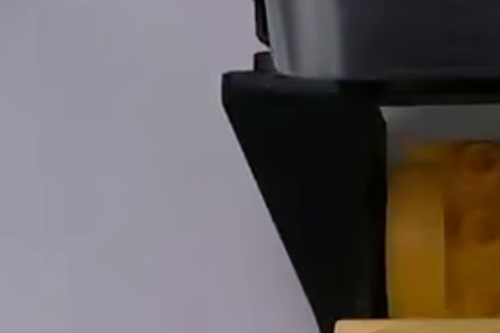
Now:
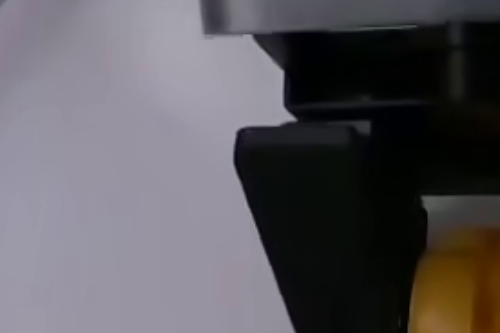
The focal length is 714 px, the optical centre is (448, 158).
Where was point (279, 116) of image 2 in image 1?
[232, 47]
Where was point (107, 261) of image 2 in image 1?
[75, 203]
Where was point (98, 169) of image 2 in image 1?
[48, 105]
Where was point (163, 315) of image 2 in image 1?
[143, 256]
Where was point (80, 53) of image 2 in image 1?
out of view
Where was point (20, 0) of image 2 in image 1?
out of view
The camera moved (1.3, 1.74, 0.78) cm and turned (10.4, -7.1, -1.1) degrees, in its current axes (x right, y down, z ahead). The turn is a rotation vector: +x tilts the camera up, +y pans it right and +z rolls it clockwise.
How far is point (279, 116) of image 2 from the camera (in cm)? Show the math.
In image 1: (232, 47)
Lens distortion: small
Corrected for the turn = (232, 47) rotated by (-10.4, 7.1, 1.1) degrees = (329, 176)
Parallax in y = 176 - 116 = 60 px
Pixels from centre = 176 - 158 = 18 px
Depth = (focal length * move down - pixels from centre * move ahead) / parallax = (714 * 1.74 - 18 * 0.78) / 60 = (1242.36 - 14.04) / 60 = 1228.32 / 60 = 20.5 cm
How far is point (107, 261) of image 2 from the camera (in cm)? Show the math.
In image 1: (75, 203)
Lens distortion: small
Corrected for the turn = (75, 203) rotated by (-10.4, 7.1, 1.1) degrees = (171, 324)
Parallax in x = 171 - 107 = 64 px
Pixels from centre = 171 - 448 = -277 px
Depth = (focal length * move right - pixels from centre * move ahead) / parallax = (714 * 1.3 - (-277) * 0.78) / 64 = (928.2 - (-216.06)) / 64 = 1144.26 / 64 = 17.9 cm
